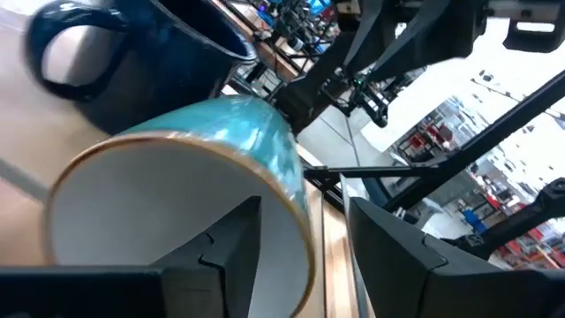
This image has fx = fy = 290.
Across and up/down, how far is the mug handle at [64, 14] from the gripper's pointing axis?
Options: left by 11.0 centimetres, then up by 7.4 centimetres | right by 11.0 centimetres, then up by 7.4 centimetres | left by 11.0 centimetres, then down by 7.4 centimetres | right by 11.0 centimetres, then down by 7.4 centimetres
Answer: left by 11.0 centimetres, then up by 7.4 centimetres
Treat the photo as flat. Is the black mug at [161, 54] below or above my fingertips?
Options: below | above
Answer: above
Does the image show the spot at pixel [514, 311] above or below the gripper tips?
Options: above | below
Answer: below
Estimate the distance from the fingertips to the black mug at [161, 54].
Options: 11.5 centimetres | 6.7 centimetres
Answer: 11.5 centimetres
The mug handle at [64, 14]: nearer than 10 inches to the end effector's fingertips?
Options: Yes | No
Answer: Yes
